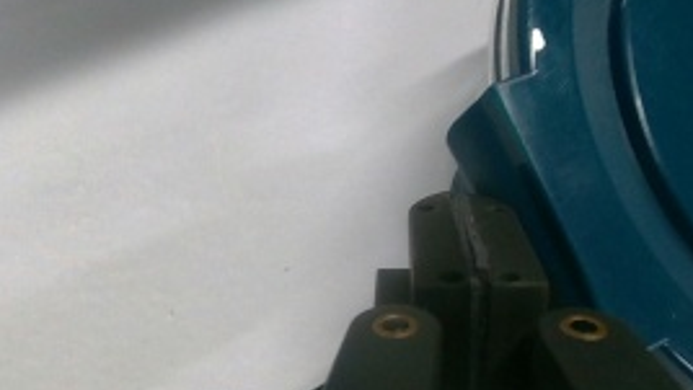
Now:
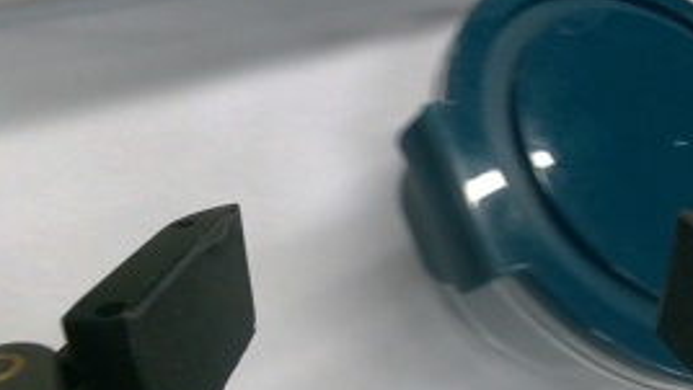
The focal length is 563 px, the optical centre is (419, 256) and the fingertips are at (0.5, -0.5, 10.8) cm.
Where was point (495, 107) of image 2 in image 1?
[594, 75]
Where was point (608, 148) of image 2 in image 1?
out of view
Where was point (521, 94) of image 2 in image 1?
[629, 50]
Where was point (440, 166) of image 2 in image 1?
[524, 185]
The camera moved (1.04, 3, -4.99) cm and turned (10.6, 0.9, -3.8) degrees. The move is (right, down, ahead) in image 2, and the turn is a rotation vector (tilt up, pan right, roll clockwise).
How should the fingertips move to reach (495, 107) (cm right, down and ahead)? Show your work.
Same point in image 1: (594, 75)
Lens distortion: small
Without the rotation = (594, 75) rotated by (-10.6, -0.9, 3.8) degrees = (586, 196)
Shift in x = 586 − 495 = 91 px
Pixels from centre = 586 − 419 = 167 px
Depth = (focal length × move right − pixels from centre × move ahead) ÷ shift = (563 × 1.04 − 167 × (-4.99)) ÷ 91 = (585.52 − (-833.33)) ÷ 91 = 1418.85 ÷ 91 = 15.6 cm
Right of the camera = (x − centre x) × depth ÷ focal length = (495 − 419) × 15.6 ÷ 563 = 2.1 cm
Down from the camera = (y − centre y) × depth ÷ focal length = (107 − 256) × 15.6 ÷ 563 = -4.1 cm
From the fingertips = (right, down, depth) − fingertips = (2.1, -4.1, 15.6) − (0.5, -0.5, 10.8) = (1.6, -3.6, 4.8) cm
Would the fingertips close on that exact spot? no
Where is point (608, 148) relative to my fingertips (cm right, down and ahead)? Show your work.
Same point in image 1: out of view, so can't triangulate
Depth ≈ 16.0 cm
Right of the camera = (x − centre x) × depth ÷ focal length = (608 − 419) × 16.0 ÷ 563 = 5.4 cm
Down from the camera = (y − centre y) × depth ÷ focal length = (148 − 256) × 16.0 ÷ 563 = -3.1 cm
From the fingertips = (right, down, depth) − fingertips = (5.4, -3.1, 16.0) − (0.5, -0.5, 10.8) = (4.9, -2.6, 5.2) cm
Would the fingertips close on that exact spot? no
